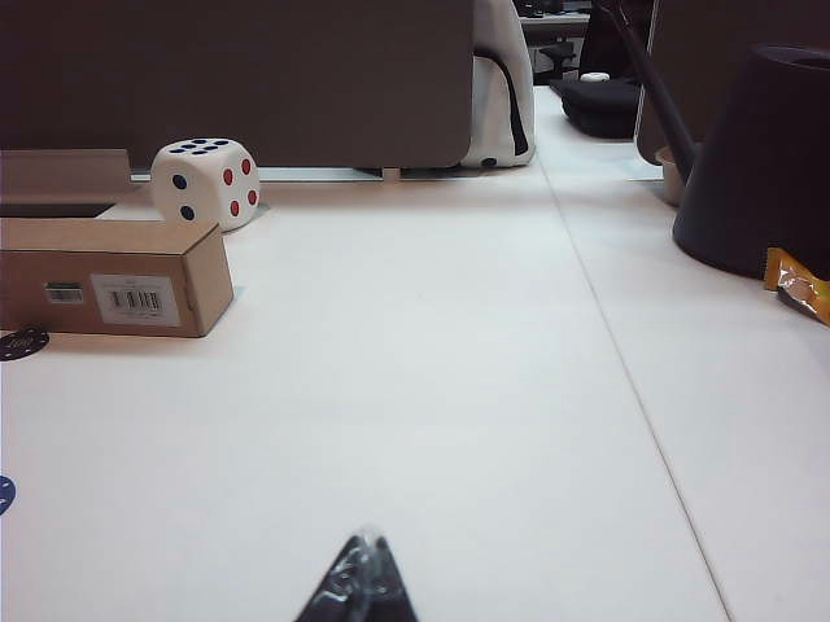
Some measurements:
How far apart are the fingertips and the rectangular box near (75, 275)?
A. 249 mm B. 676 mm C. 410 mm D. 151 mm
C
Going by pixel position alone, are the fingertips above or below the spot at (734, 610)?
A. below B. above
B
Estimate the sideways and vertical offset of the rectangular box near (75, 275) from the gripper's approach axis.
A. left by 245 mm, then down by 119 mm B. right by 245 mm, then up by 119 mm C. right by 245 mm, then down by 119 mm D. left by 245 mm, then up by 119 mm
A
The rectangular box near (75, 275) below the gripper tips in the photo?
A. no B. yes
A
